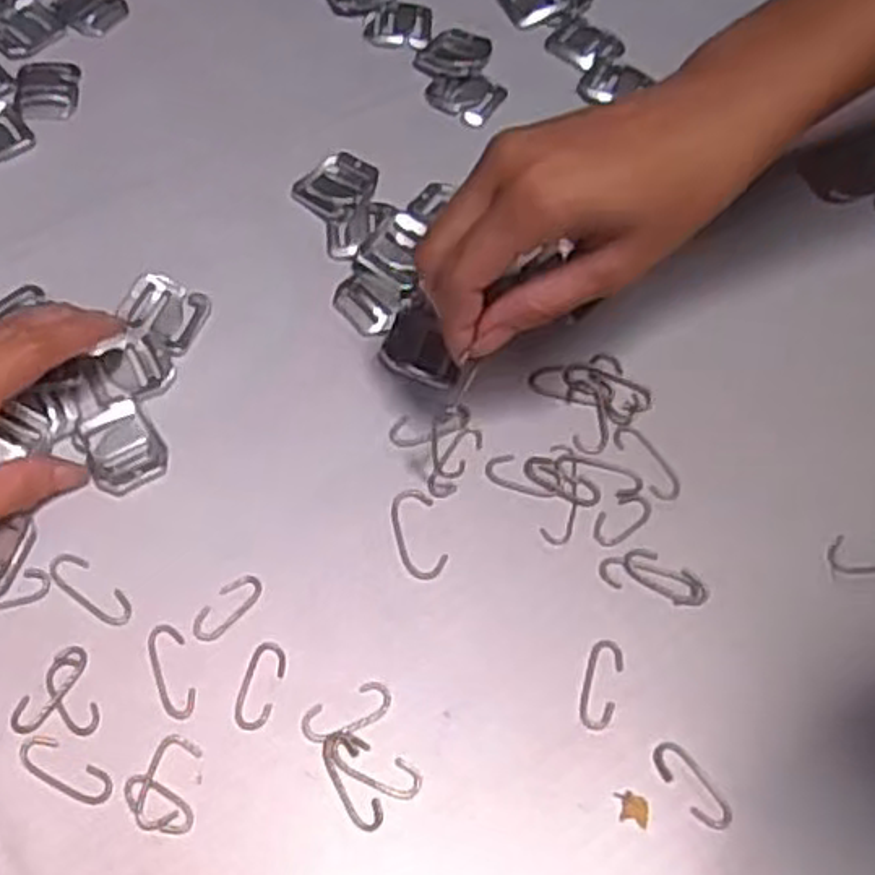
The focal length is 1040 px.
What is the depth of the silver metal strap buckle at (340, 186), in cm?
48.0
